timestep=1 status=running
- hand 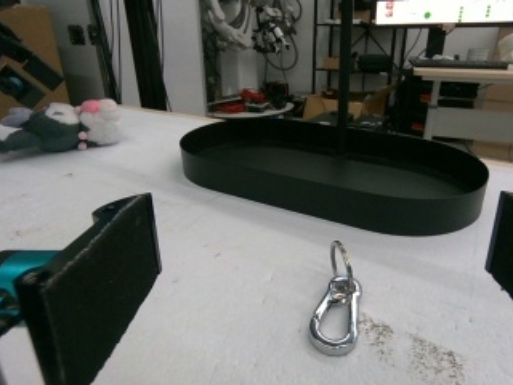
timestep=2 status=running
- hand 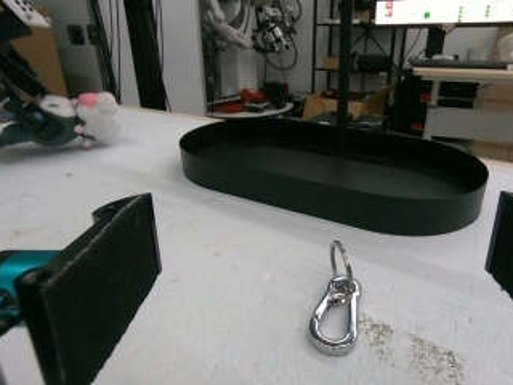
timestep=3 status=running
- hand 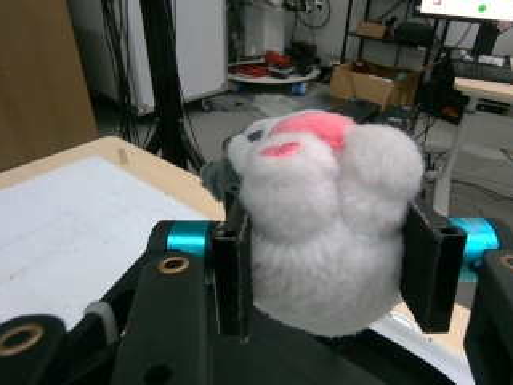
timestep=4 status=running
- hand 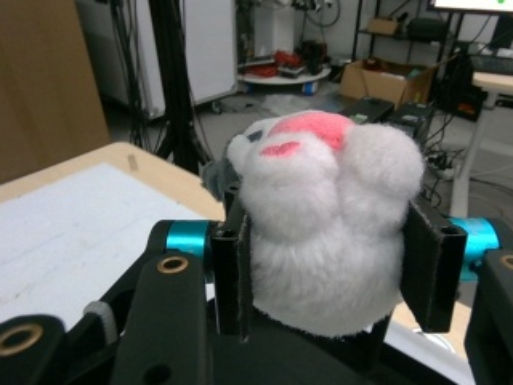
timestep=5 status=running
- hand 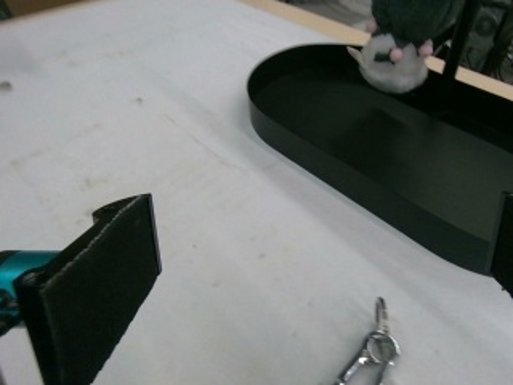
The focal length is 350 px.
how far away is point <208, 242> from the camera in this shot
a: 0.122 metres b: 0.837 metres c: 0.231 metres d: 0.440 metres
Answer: c
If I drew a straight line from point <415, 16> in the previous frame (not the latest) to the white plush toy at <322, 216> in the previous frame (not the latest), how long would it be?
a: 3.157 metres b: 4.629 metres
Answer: a
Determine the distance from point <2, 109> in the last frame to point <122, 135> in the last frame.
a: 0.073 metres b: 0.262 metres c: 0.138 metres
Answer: c
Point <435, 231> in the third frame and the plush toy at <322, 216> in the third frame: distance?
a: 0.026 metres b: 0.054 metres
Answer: a
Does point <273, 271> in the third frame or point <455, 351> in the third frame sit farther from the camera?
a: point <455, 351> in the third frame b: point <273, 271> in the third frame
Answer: a
